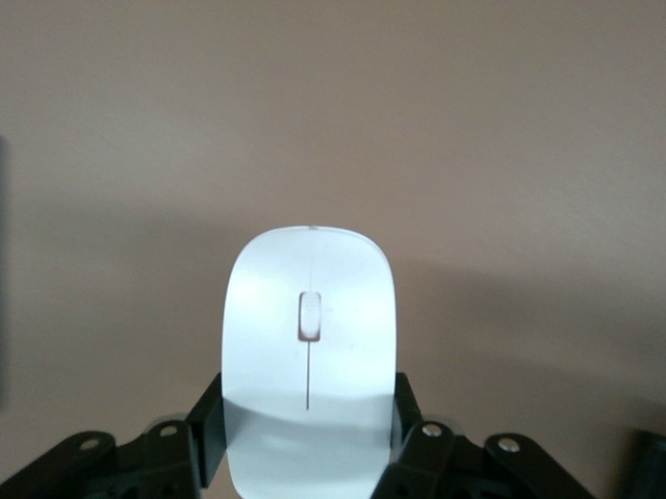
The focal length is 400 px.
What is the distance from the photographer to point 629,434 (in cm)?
25.8

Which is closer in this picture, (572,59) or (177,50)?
(572,59)

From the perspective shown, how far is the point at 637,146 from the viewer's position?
24.5cm

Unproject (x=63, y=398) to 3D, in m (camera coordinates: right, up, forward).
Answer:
(-0.199, -0.106, 0.292)

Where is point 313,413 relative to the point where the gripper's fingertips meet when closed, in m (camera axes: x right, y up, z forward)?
(0.003, 0.011, -0.035)

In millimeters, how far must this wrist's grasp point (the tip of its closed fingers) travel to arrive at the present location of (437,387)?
132

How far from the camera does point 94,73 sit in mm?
273

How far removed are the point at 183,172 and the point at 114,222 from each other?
6.2 cm

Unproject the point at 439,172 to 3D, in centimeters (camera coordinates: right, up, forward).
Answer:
(6.6, 5.2, 25.8)

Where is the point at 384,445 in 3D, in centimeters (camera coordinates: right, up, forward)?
(1.6, -6.3, 13.2)

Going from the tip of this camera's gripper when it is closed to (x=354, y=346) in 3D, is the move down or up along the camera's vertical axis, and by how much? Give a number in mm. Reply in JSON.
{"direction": "up", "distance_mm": 33}

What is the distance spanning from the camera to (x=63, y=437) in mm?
295

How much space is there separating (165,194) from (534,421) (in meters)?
0.29

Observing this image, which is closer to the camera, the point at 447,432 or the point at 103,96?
the point at 447,432

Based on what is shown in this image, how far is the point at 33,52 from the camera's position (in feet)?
0.91

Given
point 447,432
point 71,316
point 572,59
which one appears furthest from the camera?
point 71,316

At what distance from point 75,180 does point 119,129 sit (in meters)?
0.05

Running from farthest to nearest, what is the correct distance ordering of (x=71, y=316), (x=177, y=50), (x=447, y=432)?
1. (x=71, y=316)
2. (x=177, y=50)
3. (x=447, y=432)

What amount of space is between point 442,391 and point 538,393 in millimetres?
62

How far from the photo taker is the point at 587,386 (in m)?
0.26

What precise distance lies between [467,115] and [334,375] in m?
0.20

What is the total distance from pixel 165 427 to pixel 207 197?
184 millimetres

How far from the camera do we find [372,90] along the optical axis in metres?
0.26

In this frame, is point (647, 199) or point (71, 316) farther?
point (71, 316)

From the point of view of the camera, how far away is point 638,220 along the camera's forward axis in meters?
0.25

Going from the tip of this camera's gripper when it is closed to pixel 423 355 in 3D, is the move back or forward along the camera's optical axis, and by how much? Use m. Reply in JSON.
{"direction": "forward", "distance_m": 0.102}

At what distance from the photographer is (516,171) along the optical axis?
0.25 metres
